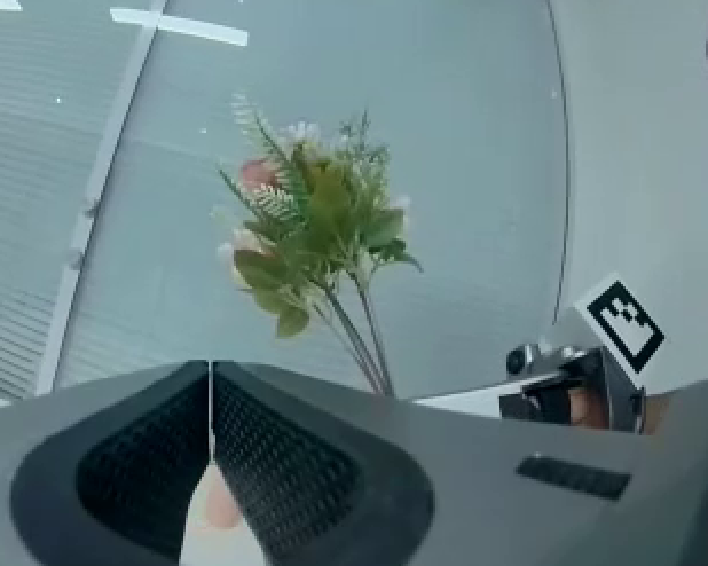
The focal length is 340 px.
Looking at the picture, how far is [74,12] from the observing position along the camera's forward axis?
420 mm

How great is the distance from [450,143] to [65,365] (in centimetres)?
92.9

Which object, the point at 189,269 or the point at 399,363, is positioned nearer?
the point at 189,269

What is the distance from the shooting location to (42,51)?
40.6cm

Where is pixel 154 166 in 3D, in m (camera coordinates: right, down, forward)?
(-0.360, -0.211, 0.540)

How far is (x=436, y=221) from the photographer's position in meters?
0.764

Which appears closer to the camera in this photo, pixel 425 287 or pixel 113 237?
pixel 113 237

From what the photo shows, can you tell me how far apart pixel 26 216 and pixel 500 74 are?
3.770 feet

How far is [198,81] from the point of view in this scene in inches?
21.75

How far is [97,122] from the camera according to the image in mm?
482

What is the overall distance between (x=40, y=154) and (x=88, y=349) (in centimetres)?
40.9

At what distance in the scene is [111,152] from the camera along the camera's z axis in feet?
1.642

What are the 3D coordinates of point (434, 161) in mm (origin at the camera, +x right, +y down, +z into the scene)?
(182, -250, 754)

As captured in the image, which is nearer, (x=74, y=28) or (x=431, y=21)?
(x=74, y=28)

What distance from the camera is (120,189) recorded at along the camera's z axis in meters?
0.519

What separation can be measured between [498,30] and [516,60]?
0.301ft

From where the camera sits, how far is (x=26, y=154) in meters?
0.431

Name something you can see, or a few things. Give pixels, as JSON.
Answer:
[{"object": "bouquet", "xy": [317, 218]}]
